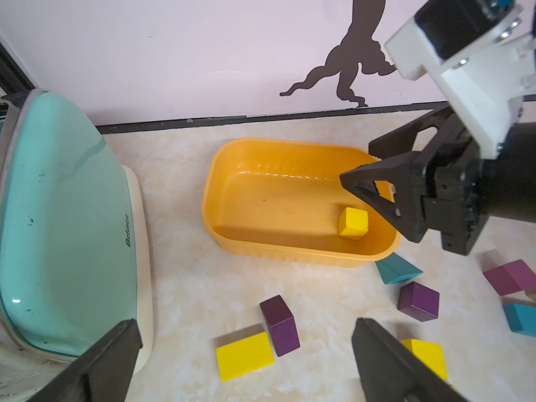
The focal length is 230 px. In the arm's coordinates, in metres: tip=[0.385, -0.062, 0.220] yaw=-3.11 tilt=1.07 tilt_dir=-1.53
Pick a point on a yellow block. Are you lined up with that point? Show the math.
Yellow block: pixel (246, 354)
Spot straight below the gripper: (249, 357)
Gap right in the picture ≈ -0.003 m
Gap up in the picture ≈ 0.002 m
Picture right, in the arm's axes = (cos(yaw), sin(yaw)) = (cos(-3.11), sin(-3.11)) = (-1.000, -0.032)
Picture up, in the arm's axes = (-sin(yaw), cos(yaw)) = (0.032, -1.000)
Move = gap right * picture right + gap up * picture up = -0.003 * (-1.000, -0.032) + 0.002 * (0.032, -1.000) = (0.003, -0.002) m
New position = tip + move = (0.385, -0.062) + (0.003, -0.002) = (0.388, -0.064) m
Distance to move = sqrt(0.003^2 + (-0.002)^2) = 0.004 m
Lined up (within 0.02 m)? 0.004 < 0.02, so yes
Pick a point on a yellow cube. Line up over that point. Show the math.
Yellow cube: pixel (354, 223)
Spot straight below the gripper: (249, 357)
Gap right in the picture ≈ 0.144 m
Gap up in the picture ≈ 0.142 m
Picture right, in the arm's axes = (cos(yaw), sin(yaw)) = (cos(-3.11), sin(-3.11)) = (-1.000, -0.032)
Picture up, in the arm's axes = (-sin(yaw), cos(yaw)) = (0.032, -1.000)
Move = gap right * picture right + gap up * picture up = 0.144 * (-1.000, -0.032) + 0.142 * (0.032, -1.000) = (-0.139, -0.147) m
New position = tip + move = (0.385, -0.062) + (-0.139, -0.147) = (0.246, -0.209) m
Distance to move = sqrt((-0.139)^2 + (-0.147)^2) = 0.202 m
Lined up already (within 0.02 m)? 0.202 >= 0.02, so no
